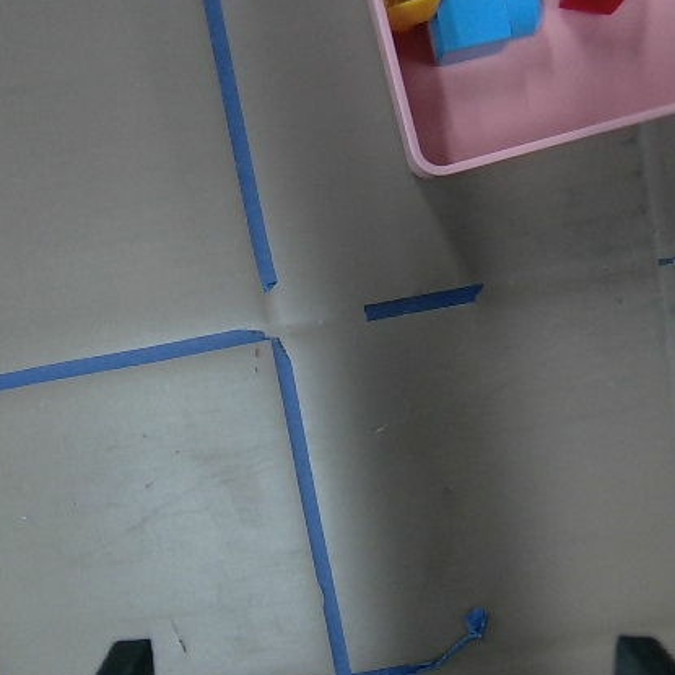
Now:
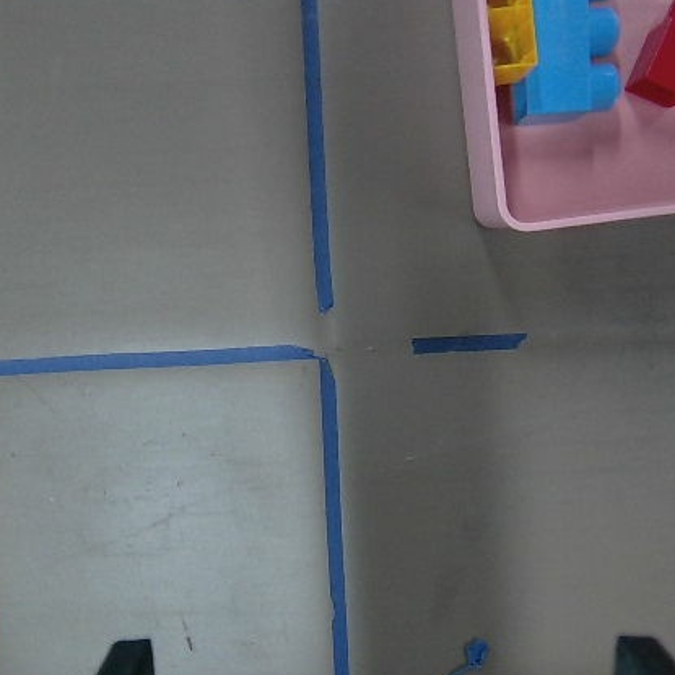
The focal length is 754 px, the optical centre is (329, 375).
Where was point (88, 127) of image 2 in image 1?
[1, 135]
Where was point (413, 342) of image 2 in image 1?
[365, 309]
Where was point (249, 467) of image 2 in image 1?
[216, 460]
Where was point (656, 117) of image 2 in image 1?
[591, 32]
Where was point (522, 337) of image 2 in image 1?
[478, 288]
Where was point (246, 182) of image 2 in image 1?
[168, 168]
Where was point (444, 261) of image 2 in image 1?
[385, 220]
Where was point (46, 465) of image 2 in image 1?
[12, 484]
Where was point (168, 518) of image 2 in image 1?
[141, 521]
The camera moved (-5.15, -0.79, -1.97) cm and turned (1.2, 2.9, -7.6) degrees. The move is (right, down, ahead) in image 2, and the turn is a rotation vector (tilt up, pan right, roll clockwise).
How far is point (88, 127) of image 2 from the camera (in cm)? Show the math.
Same point in image 1: (1, 135)
Lens distortion: small
With the camera's turn undone = (1, 135) rotated by (-1.2, -2.9, 7.6) degrees = (-8, 103)
Disparity in x = -8 − 88 = -96 px
Pixels from centre = -8 − 329 = -337 px
Depth = (focal length × move right − pixels from centre × move ahead) / disparity = (754 × (-5.15) − (-337) × (-1.97)) / (-96) = (-3883.1 − 663.89) / (-96) = -4546.99 / (-96) = 47.4 cm
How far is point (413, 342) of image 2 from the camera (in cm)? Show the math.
Same point in image 1: (365, 309)
Lens distortion: small
With the camera's turn undone = (365, 309) rotated by (-1.2, -2.9, 7.6) degrees = (334, 328)
Disparity in x = 334 − 413 = -79 px
Pixels from centre = 334 − 329 = 5 px
Depth = (focal length × move right − pixels from centre × move ahead) / disparity = (754 × (-5.15) − 5 × (-1.97)) / (-79) = (-3883.1 − (-9.85)) / (-79) = -3873.25 / (-79) = 49.0 cm
